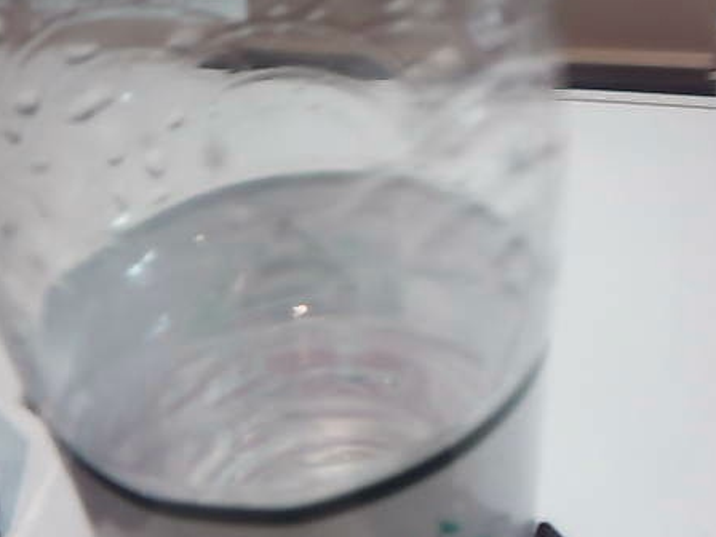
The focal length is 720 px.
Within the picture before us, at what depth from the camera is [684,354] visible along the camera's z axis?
0.258 meters

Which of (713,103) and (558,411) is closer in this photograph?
(558,411)

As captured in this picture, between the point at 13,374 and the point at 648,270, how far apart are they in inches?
10.02

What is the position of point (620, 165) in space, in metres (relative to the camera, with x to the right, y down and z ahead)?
(0.136, -0.053, 0.382)

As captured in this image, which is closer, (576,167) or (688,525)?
(688,525)

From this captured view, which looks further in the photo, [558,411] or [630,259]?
[630,259]

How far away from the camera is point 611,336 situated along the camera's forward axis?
0.884 ft

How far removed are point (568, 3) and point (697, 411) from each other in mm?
375

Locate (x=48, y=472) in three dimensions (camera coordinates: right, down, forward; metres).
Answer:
(-0.100, 0.066, 0.233)

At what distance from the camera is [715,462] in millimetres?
219

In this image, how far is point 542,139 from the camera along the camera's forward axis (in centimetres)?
41.5

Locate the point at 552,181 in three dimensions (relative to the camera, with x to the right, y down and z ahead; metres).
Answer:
(0.098, -0.044, 0.371)

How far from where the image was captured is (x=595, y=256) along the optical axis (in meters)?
0.313

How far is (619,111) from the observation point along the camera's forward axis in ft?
1.445

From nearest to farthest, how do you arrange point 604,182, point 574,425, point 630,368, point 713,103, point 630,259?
point 574,425
point 630,368
point 630,259
point 604,182
point 713,103

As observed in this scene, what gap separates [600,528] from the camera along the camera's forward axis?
0.203 meters

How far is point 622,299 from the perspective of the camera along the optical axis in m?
0.286

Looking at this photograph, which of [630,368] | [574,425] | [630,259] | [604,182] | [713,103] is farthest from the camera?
[713,103]

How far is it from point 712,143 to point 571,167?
0.079 m

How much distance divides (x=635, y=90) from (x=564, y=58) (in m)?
0.078

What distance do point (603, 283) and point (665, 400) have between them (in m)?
0.067

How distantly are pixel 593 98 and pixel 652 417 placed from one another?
0.277 metres

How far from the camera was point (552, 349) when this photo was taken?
0.266 metres
